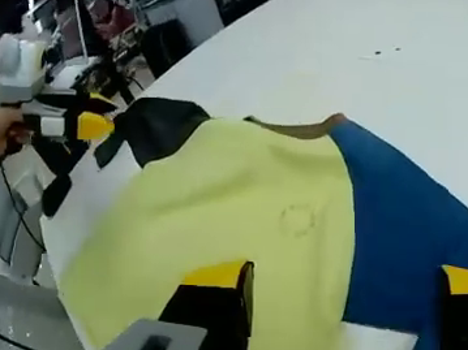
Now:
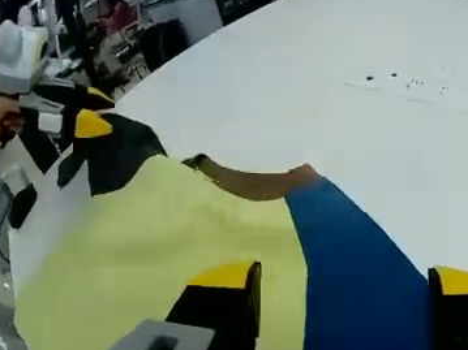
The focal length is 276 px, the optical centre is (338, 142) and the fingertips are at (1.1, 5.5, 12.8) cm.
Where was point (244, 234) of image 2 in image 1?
[297, 170]
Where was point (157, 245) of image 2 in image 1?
[211, 194]
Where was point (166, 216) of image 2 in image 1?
[221, 166]
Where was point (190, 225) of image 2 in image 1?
[246, 170]
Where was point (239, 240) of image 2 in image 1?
[292, 175]
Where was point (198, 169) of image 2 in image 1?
[252, 122]
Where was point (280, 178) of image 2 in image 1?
[320, 126]
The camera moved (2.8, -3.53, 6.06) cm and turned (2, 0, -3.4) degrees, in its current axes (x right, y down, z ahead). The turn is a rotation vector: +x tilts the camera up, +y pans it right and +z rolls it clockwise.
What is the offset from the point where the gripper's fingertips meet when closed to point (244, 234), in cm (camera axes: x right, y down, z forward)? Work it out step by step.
In image 1: (297, 170)
Lens distortion: too large to triangulate
Estimated depth ≈ 20.3 cm
Right of the camera ≈ -7.6 cm
Down from the camera ≈ 7.4 cm
Offset = (right, down, depth) − fingertips = (-7.6, 7.4, 20.3) − (1.1, 5.5, 12.8) = (-8.7, 1.9, 7.5) cm
Is that point where the fingertips would close? no
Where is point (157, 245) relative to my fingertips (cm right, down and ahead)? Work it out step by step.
In image 1: (211, 194)
Lens distortion: too large to triangulate
Estimated depth ≈ 19.8 cm
Right of the camera ≈ -16.5 cm
Down from the camera ≈ 9.4 cm
Offset = (right, down, depth) − fingertips = (-16.5, 9.4, 19.8) − (1.1, 5.5, 12.8) = (-17.6, 3.9, 7.0) cm
Is that point where the fingertips would close? no
